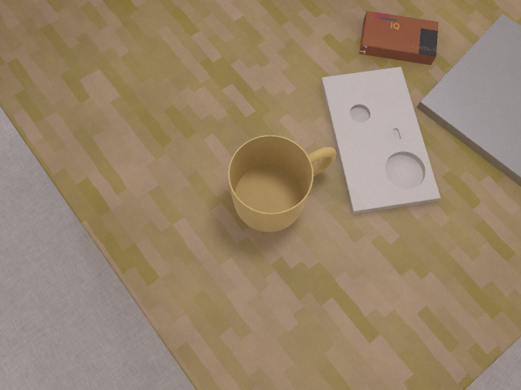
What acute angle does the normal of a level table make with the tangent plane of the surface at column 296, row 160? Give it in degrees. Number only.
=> 1
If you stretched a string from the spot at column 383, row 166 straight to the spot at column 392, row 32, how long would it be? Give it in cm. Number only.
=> 16.7
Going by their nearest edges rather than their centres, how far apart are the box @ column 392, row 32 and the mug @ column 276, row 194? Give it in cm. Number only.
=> 15.2
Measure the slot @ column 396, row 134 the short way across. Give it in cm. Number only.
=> 0.6
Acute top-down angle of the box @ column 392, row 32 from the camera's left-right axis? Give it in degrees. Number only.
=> 10
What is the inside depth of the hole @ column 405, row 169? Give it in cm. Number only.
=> 0.9
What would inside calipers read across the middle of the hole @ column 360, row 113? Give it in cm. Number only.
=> 2.3
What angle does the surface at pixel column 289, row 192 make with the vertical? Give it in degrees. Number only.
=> 90
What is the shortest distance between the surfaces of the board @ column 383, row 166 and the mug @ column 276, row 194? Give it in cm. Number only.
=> 2.1
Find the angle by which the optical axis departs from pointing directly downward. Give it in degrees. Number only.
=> 19
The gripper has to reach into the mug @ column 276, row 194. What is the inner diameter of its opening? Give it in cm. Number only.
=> 7.6
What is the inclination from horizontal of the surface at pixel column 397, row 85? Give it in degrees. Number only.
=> 0
